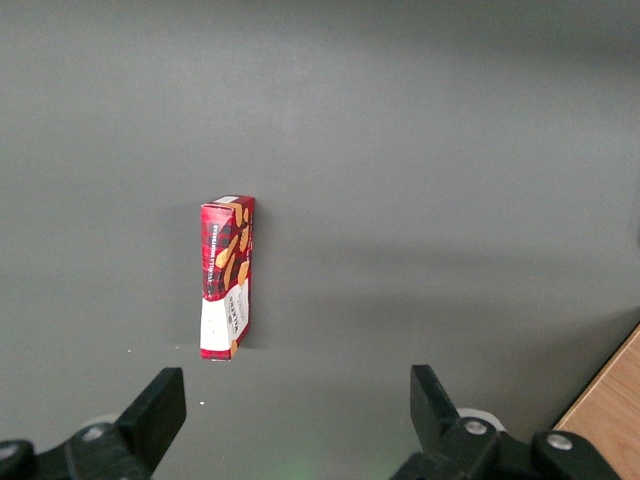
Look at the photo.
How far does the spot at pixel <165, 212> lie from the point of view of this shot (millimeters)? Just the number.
531
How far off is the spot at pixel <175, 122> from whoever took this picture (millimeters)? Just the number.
502
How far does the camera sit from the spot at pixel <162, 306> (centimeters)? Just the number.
56.8
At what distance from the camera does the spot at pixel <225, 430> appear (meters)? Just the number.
0.629
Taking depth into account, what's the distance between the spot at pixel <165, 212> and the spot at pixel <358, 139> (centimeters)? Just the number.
28.0
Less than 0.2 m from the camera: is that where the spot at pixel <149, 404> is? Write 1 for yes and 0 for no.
1
